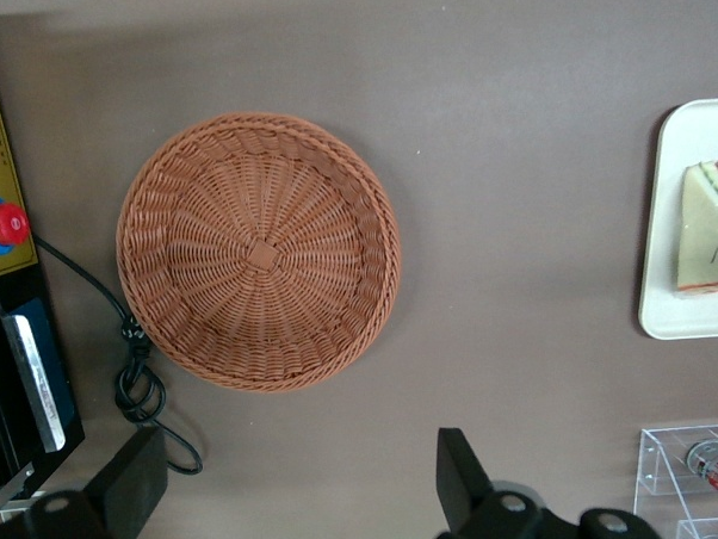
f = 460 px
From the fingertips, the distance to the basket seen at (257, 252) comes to 363 millimetres.
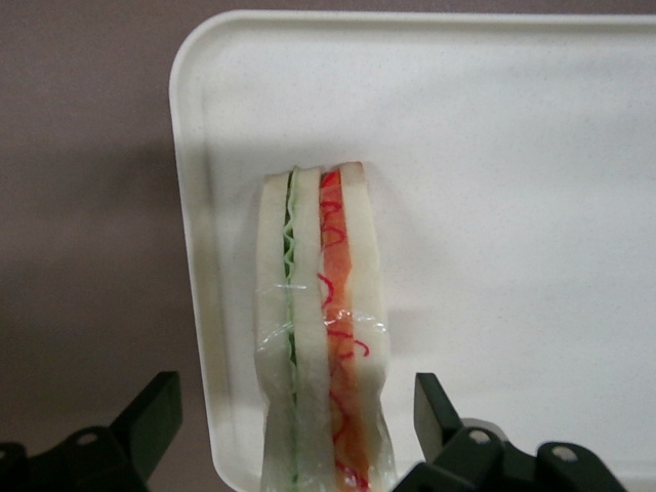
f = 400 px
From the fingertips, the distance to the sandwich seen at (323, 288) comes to 40 millimetres.
